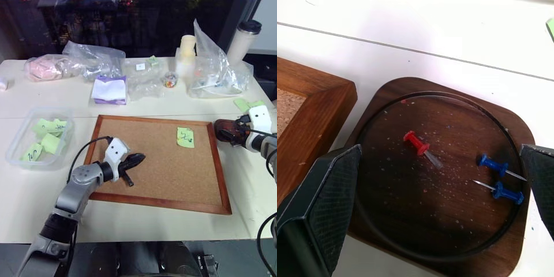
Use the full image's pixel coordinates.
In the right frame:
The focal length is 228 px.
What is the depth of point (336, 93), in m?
0.128
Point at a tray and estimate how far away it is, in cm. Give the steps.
Pixel: (396, 104)
Edges: (411, 261), (468, 95)
Span in the image = sqrt((468 - 411)**2 + (261 - 95)**2) = 176 px
True span ~ 9.7 cm
Distance = focal length * true span / span in the image = 228 * 9.7 / 176 = 12.6 cm
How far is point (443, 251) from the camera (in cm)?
10.1
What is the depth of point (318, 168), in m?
0.073
